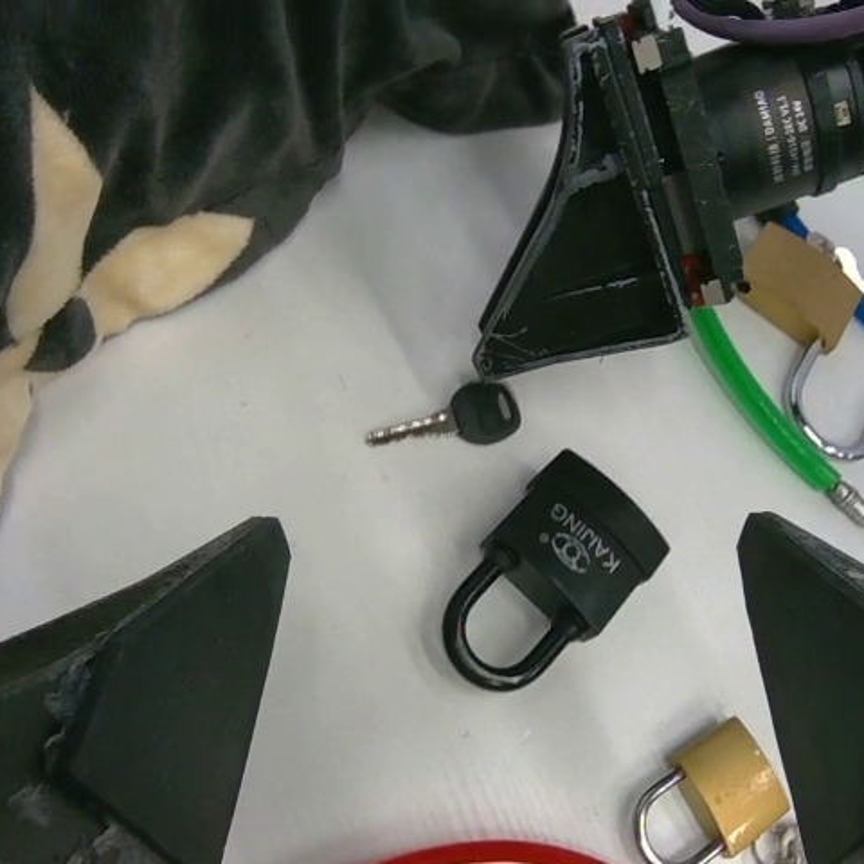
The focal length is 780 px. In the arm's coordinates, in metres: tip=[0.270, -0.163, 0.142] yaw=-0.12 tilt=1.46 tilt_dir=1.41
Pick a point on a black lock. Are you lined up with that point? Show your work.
Black lock: at (573, 548)
Going straight down, the gripper lands at: (385, 698)
Gap right in the picture ≈ 0.057 m
Gap up in the picture ≈ 0.050 m
Picture right, in the arm's axes = (cos(yaw), sin(yaw)) = (cos(-0.12), sin(-0.12)) = (0.993, -0.120)
Picture up, in the arm's axes = (-sin(yaw), cos(yaw)) = (0.120, 0.993)
Move = gap right · picture right + gap up · picture up = 0.057 · (0.993, -0.120) + 0.050 · (0.120, 0.993) = (0.063, 0.043) m
Goal = tip + move = (0.270, -0.163) + (0.063, 0.043) = (0.333, -0.120) m
Length of the move = √(0.063² + 0.043²) = 0.076 m
Lined up (within 0.02 m)? 0.076 ≥ 0.02, so no
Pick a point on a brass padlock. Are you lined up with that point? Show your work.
Brass padlock: at (722, 769)
Going straight down, the gripper lands at: (385, 698)
Gap right in the picture ≈ 0.118 m
Gap up in the picture ≈ -0.018 m
Picture right, in the arm's axes = (cos(yaw), sin(yaw)) = (cos(-0.12), sin(-0.12)) = (0.993, -0.120)
Picture up, in the arm's axes = (-sin(yaw), cos(yaw)) = (0.120, 0.993)
Move = gap right · picture right + gap up · picture up = 0.118 · (0.993, -0.120) + (-0.018) · (0.120, 0.993) = (0.115, -0.032) m
Goal = tip + move = (0.270, -0.163) + (0.115, -0.032) = (0.385, -0.195) m
Length of the move = √(0.115² + (-0.032)²) = 0.119 m
Lined up (within 0.02 m)? 0.119 ≥ 0.02, so no
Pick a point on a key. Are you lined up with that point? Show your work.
Key: at (483, 418)
Going straight down, the gripper lands at: (385, 698)
Gap right in the picture ≈ 0.028 m
Gap up in the picture ≈ 0.111 m
Picture right, in the arm's axes = (cos(yaw), sin(yaw)) = (cos(-0.12), sin(-0.12)) = (0.993, -0.120)
Picture up, in the arm's axes = (-sin(yaw), cos(yaw)) = (0.120, 0.993)
Move = gap right · picture right + gap up · picture up = 0.028 · (0.993, -0.120) + 0.111 · (0.120, 0.993) = (0.041, 0.107) m
Goal = tip + move = (0.270, -0.163) + (0.041, 0.107) = (0.311, -0.056) m
Length of the move = √(0.041² + 0.107²) = 0.115 m
Lined up (within 0.02 m)? 0.115 ≥ 0.02, so no
